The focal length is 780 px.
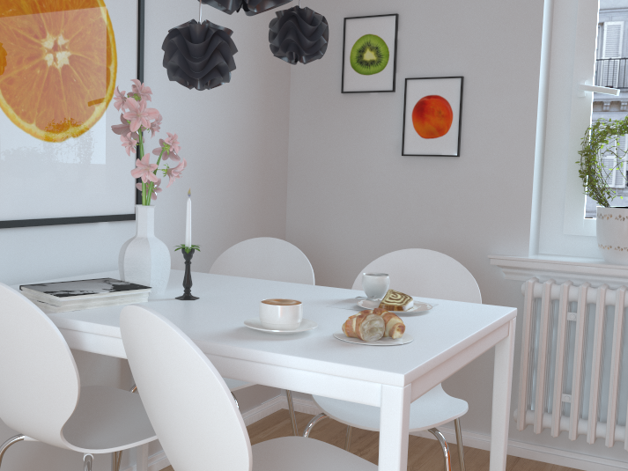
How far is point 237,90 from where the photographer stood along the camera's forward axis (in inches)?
125

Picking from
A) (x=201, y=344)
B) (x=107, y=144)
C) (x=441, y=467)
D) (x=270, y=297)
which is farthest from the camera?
(x=441, y=467)

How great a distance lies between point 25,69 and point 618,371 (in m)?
2.27

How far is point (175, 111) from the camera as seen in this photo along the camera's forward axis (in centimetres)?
282

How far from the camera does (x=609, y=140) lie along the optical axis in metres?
3.12

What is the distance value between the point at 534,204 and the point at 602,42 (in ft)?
2.22

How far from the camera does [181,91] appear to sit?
284 centimetres

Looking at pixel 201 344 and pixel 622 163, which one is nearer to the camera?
pixel 201 344

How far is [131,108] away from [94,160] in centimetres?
47

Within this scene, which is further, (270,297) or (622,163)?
(622,163)

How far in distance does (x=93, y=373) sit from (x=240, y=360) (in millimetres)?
1174

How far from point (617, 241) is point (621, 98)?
1.92ft

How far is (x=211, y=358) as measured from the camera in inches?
61.4

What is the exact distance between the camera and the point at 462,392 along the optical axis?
10.7 feet

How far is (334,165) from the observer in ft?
11.4

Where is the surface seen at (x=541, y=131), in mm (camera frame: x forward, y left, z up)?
(3155, -900, 412)

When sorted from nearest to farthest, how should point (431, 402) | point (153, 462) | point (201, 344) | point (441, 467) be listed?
point (201, 344), point (431, 402), point (153, 462), point (441, 467)

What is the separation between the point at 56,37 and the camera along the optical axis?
2281 millimetres

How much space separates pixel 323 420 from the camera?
138 inches

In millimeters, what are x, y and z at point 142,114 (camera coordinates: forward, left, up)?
(2068, 459, 325)

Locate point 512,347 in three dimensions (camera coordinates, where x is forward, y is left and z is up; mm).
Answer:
(2084, -521, -295)

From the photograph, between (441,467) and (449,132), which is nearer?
(441,467)

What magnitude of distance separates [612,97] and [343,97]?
1.08 m
